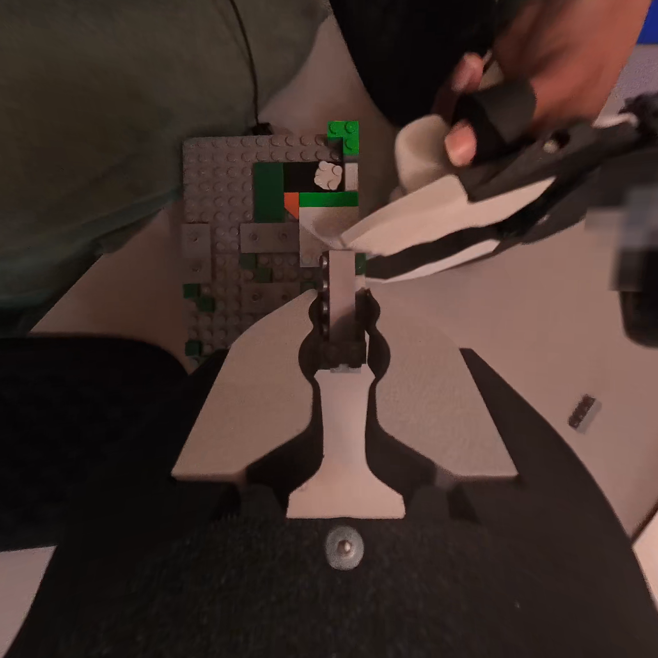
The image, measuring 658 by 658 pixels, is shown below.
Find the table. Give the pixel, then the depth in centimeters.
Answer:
(526, 325), 27.8 centimeters

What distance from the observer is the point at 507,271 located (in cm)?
27.4

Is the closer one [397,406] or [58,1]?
[397,406]

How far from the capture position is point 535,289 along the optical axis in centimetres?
27.8

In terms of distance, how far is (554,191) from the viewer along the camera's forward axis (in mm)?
144

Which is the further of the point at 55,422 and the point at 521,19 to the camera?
the point at 55,422

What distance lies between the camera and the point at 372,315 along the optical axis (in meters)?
0.115

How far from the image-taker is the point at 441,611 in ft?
0.145

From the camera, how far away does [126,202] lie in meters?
0.197

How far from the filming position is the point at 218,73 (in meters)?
0.186

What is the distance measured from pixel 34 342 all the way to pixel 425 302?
0.270 metres

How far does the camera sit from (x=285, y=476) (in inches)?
2.82

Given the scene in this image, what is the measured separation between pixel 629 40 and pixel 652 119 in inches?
1.43

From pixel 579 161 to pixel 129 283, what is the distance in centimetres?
26.6

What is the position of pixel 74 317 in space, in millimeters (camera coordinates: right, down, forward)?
(-170, -9, 232)

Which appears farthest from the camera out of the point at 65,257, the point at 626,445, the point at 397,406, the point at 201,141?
the point at 626,445

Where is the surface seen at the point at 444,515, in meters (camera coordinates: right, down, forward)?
(0.020, 0.032, 0.057)
